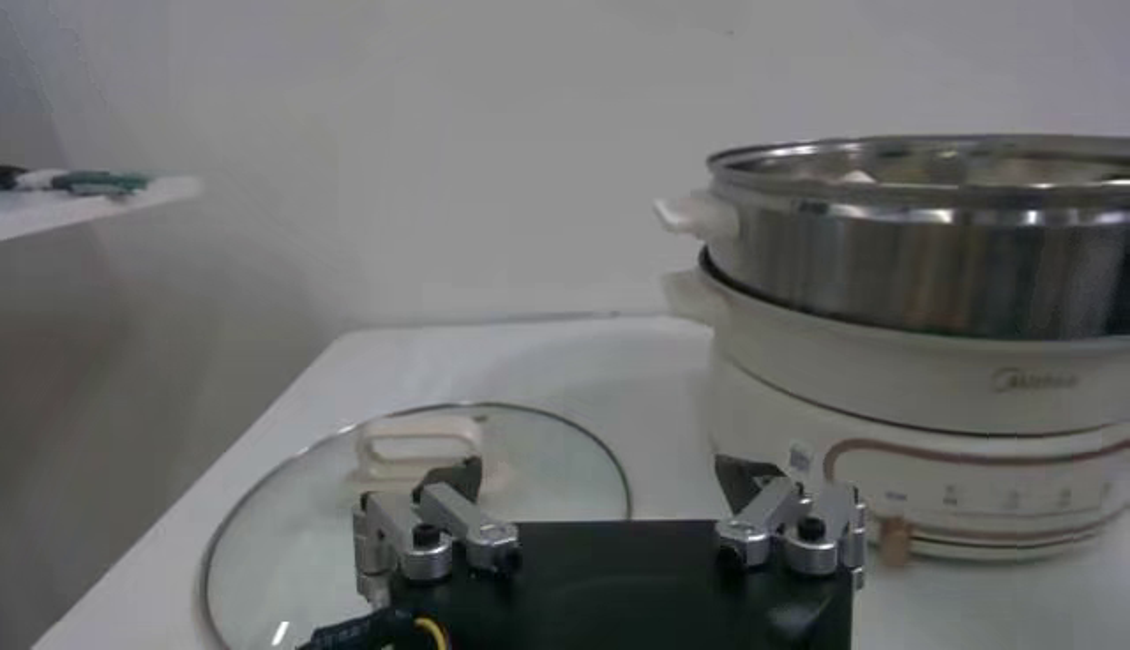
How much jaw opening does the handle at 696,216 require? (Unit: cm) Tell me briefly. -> Roughly 4.7 cm.
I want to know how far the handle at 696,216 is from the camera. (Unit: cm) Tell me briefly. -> Approximately 36.4 cm.
